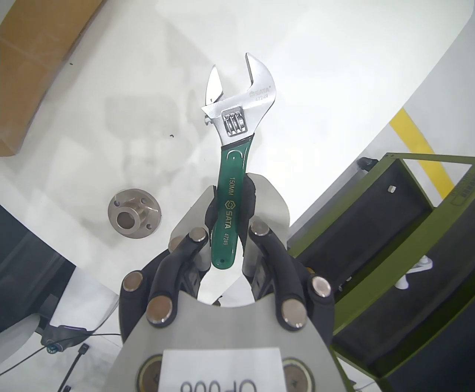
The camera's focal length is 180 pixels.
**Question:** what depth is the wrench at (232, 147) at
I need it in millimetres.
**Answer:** 108 millimetres

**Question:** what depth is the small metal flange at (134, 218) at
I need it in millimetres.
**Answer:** 181 millimetres

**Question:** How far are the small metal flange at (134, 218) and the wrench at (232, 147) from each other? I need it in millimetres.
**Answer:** 133 millimetres

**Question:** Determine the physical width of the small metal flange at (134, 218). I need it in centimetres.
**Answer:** 5.7 centimetres

